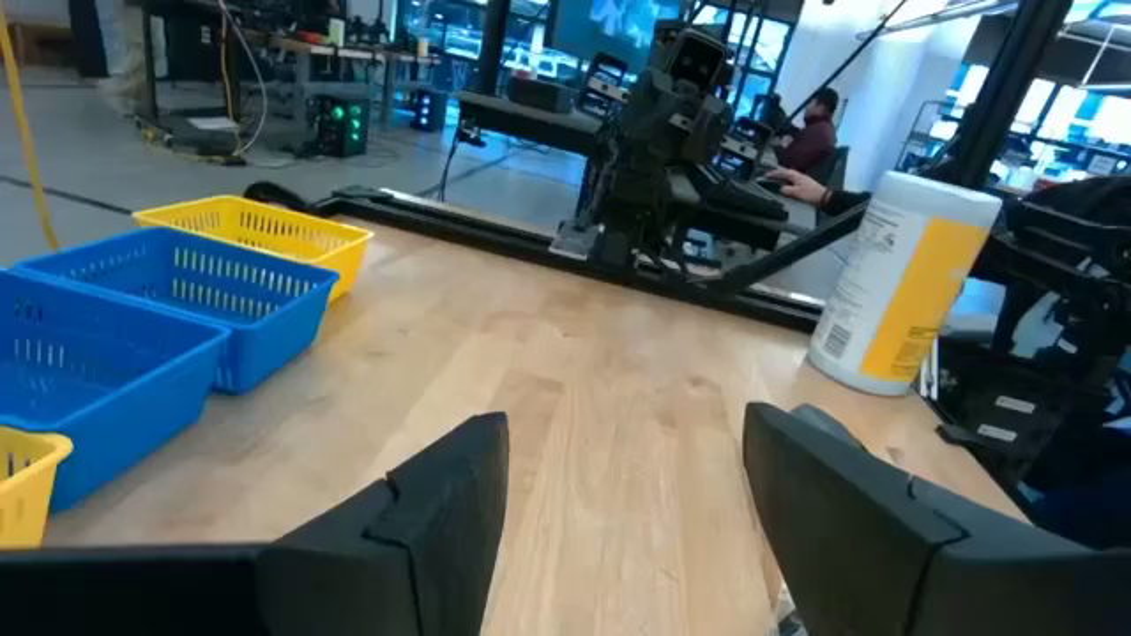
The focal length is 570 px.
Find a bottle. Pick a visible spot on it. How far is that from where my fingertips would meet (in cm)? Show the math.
Where the fingertips would meet: at (623, 423), depth ≈ 11.0 cm
Bottle: at (928, 218), depth ≈ 52.1 cm
Ahead = object depth - fingertip depth = 52.1 - 11.0 = 41.1 cm
Right of the fingertips ≈ 31.9 cm
Down from the fingertips ≈ -11.6 cm
Total distance = √(ahead² + right² + down²) = √(41.1² + 31.9² + (-11.6)²) = 53.3 cm
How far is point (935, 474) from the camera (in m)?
0.46
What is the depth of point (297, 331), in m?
0.39
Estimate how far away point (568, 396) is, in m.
0.45
